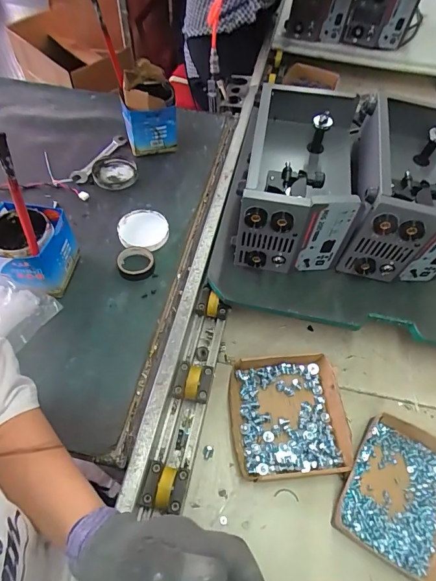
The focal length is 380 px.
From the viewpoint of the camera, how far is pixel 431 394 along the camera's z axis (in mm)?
599

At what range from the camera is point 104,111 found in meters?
0.81

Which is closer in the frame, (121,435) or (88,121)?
(121,435)

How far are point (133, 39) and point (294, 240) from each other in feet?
4.75

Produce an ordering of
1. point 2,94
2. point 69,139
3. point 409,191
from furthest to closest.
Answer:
point 2,94, point 69,139, point 409,191

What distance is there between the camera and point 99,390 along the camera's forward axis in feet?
1.69

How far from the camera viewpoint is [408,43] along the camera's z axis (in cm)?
113.3

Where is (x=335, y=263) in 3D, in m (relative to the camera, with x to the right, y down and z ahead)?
(0.193, -0.044, 0.618)

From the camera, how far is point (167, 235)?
0.64m

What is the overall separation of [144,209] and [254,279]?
241 millimetres

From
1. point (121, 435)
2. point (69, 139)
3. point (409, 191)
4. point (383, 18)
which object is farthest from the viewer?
point (383, 18)

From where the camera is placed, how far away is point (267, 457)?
0.53 metres

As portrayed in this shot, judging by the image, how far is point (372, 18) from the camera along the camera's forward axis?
1.04m

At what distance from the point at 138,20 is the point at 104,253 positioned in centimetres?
121.2

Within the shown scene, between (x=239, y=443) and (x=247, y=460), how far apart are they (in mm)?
24

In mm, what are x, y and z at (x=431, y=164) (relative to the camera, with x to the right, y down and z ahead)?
(376, -222, 661)

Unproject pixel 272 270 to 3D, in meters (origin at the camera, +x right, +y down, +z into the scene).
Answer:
(0.089, -0.032, 0.615)

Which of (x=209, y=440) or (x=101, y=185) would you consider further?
(x=101, y=185)

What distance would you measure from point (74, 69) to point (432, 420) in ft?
5.08

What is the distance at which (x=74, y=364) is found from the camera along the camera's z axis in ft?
1.75

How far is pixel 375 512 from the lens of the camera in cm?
50.0

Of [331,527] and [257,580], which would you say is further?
[331,527]

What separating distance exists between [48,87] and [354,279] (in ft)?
2.54
